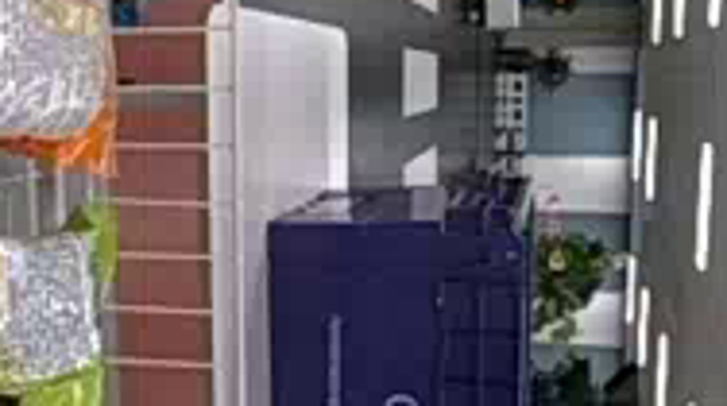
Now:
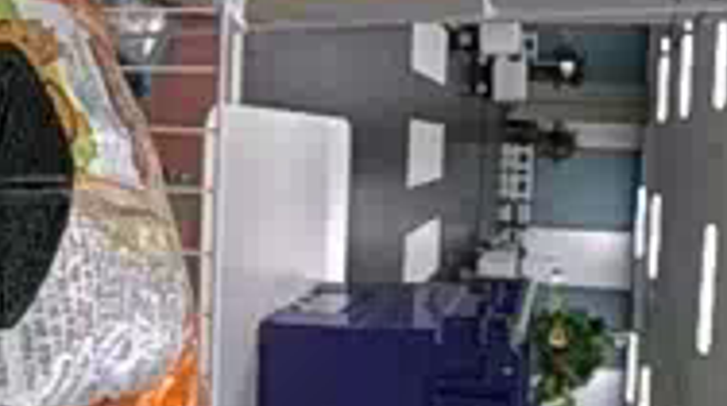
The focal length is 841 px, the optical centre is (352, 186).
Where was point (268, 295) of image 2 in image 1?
[275, 200]
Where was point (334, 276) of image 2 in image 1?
[337, 184]
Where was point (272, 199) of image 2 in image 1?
[274, 105]
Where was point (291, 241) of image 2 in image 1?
[293, 148]
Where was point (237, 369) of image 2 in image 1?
[250, 275]
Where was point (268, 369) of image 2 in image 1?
[278, 273]
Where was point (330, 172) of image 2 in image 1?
[330, 81]
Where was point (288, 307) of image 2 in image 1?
[294, 210]
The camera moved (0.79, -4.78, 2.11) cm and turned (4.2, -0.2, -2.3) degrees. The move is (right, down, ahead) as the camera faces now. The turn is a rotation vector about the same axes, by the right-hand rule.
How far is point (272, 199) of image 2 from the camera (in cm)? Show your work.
Match in image 1: (274, 105)
Lens distortion: small
With the camera's turn undone = (274, 105) rotated by (-4.2, 0.2, 2.3) degrees = (279, 164)
Parallax in y = 164 − 199 = -35 px
Pixels from centre = 164 − 186 = -22 px
Depth = (focal length × move down − pixels from centre × move ahead) ÷ parallax = (841 × (-4.78) − (-22) × 2.11) ÷ (-35) = (-4019.98 − (-46.42)) ÷ (-35) = -3973.56 ÷ (-35) = 113.5 cm
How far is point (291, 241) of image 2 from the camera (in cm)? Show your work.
Match in image 1: (293, 148)
Lens distortion: small
With the camera's turn undone = (293, 148) rotated by (-4.2, 0.2, 2.3) degrees = (296, 207)
Parallax in y = 207 − 241 = -34 px
Pixels from centre = 207 − 186 = 21 px
Depth = (focal length × move down − pixels from centre × move ahead) ÷ parallax = (841 × (-4.78) − 21 × 2.11) ÷ (-34) = (-4019.98 − 44.31) ÷ (-34) = -4064.29 ÷ (-34) = 119.5 cm
